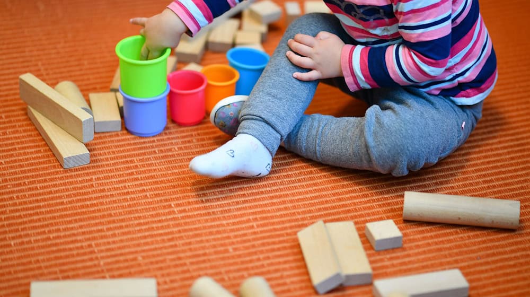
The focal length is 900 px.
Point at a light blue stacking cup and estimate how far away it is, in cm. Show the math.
Location: (146, 113)
Edges: (123, 120), (167, 107)
Span in the image = √((167 - 123)² + (120 - 107)²) = 46 px
Real span ≈ 6.9 cm
Distance = focal length · real span / span in the image = 900 · 6.9 / 46 = 135.0 cm
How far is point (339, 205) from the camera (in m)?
1.29
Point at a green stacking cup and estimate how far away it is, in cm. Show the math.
Location: (141, 69)
Edges: (124, 38), (156, 96)
Span in the image = √((156 - 124)² + (96 - 38)²) = 66 px
Real span ≈ 9.7 cm
Distance = focal length · real span / span in the image = 900 · 9.7 / 66 = 132.3 cm
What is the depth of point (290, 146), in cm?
136.3
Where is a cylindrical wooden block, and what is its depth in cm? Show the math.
Location: (461, 210)
Edges: (404, 205), (518, 215)
Span in the image = √((518 - 404)² + (215 - 205)²) = 114 px
Real span ≈ 16.0 cm
Distance = focal length · real span / span in the image = 900 · 16.0 / 114 = 126.3 cm
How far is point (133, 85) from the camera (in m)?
1.34
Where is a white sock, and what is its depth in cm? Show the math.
Location: (235, 159)
Edges: (190, 166), (269, 154)
Span in the image = √((269 - 190)² + (166 - 154)²) = 80 px
Real span ≈ 11.4 cm
Distance = focal length · real span / span in the image = 900 · 11.4 / 80 = 128.2 cm
